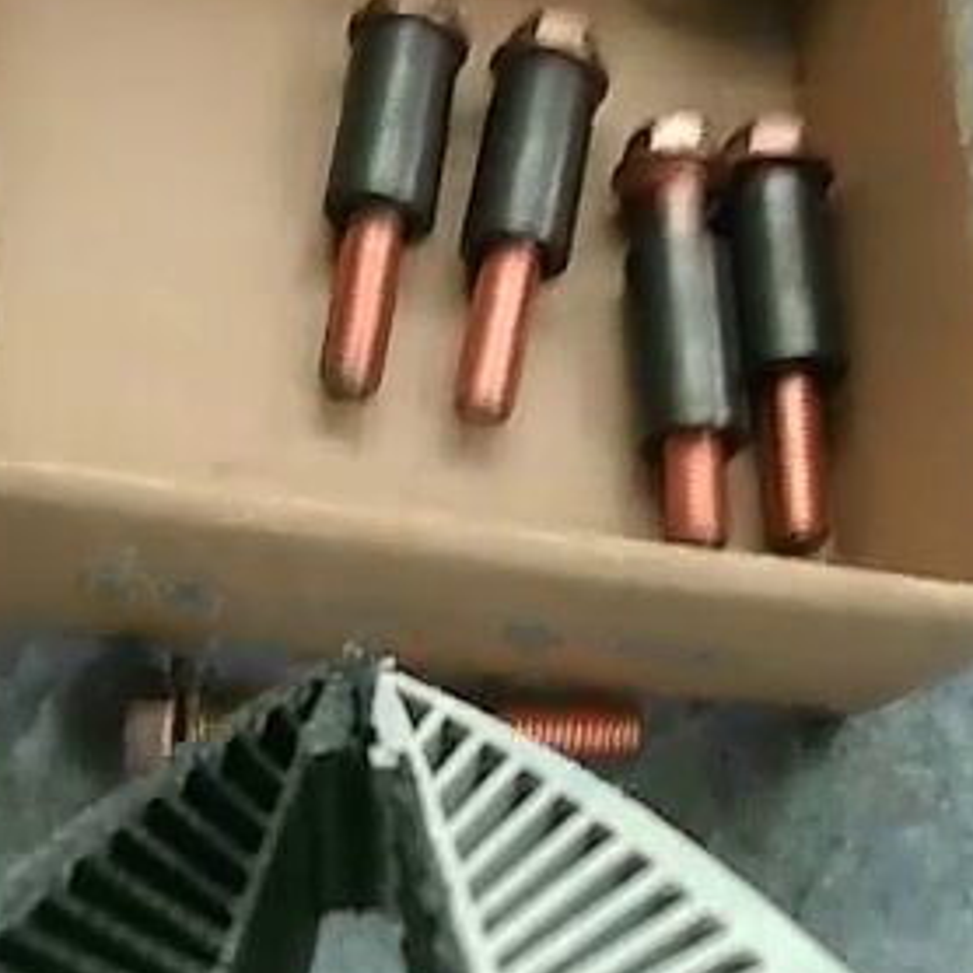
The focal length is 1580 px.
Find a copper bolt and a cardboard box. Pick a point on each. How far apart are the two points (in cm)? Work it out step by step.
Copper bolt: at (365, 278), depth ≈ 23.8 cm
Cardboard box: at (54, 418), depth ≈ 22.9 cm
Offset across the image ≈ 4.9 cm
Depth offset = 23.8 - 22.9 = 0.9 cm
Total distance = √(offset across the image² + depth offset²) = √(4.9² + 0.9²) = 5.0 cm
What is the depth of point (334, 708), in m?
0.12
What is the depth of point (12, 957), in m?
0.10
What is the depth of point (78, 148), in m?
0.25
